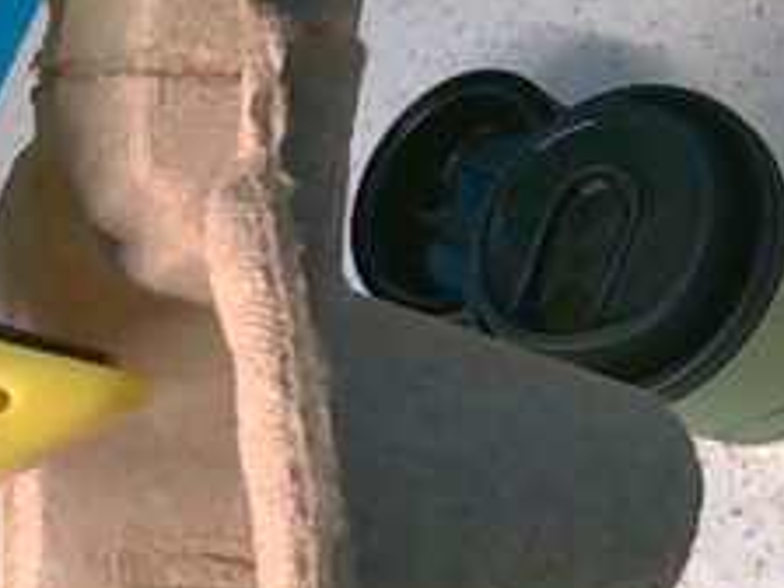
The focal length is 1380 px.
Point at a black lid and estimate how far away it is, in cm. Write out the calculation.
Position in the image: (638, 222)
Endpoints: (498, 182), (779, 278)
Size in pixels = sqrt((779 - 498)**2 + (278 - 182)**2) = 297 px
Real size ~ 7.9 cm
Depth = focal length * real size / size in pixels = 1380 * 7.9 / 297 = 36.7 cm
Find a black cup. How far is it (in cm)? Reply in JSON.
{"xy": [428, 176], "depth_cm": 49.5}
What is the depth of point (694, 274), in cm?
32.6
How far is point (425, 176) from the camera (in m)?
0.495
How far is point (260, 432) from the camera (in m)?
0.079
